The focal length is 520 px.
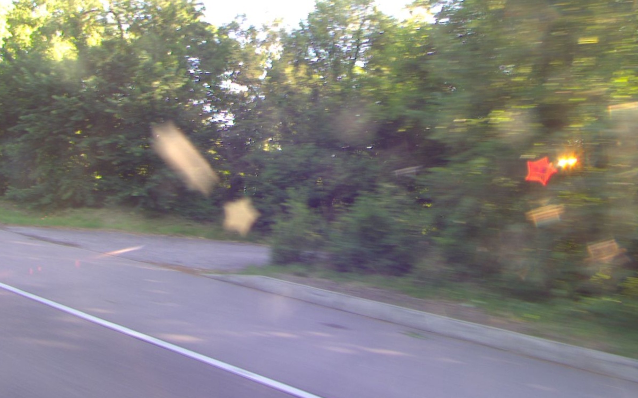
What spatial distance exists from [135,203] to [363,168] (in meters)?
9.73

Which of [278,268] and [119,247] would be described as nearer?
[278,268]

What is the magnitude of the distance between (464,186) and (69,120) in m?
16.7

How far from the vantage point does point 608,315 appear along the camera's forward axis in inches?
396

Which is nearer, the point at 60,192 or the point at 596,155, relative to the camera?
the point at 596,155

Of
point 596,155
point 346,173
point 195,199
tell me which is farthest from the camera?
point 195,199

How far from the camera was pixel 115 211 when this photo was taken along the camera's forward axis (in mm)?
21202

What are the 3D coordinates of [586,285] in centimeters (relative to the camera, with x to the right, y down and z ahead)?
(520, 164, 1032)

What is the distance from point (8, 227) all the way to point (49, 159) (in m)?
6.21

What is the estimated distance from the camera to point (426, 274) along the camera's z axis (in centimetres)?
1069

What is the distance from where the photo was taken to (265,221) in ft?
63.6

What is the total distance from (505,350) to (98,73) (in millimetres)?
20021

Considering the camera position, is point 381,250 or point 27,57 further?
point 27,57

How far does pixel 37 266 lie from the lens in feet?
32.2

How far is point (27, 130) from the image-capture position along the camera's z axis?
21.1 m

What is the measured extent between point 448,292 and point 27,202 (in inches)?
867

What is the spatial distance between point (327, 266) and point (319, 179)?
7264 mm

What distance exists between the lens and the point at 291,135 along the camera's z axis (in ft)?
87.0

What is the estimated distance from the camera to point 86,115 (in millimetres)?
22009

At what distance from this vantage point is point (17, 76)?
77.8ft

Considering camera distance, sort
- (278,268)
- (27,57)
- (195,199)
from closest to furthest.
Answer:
(278,268), (195,199), (27,57)

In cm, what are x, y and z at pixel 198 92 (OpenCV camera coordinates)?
(-530, -448, 2290)

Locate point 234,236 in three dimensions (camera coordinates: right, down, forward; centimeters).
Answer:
(-320, 136, 1958)
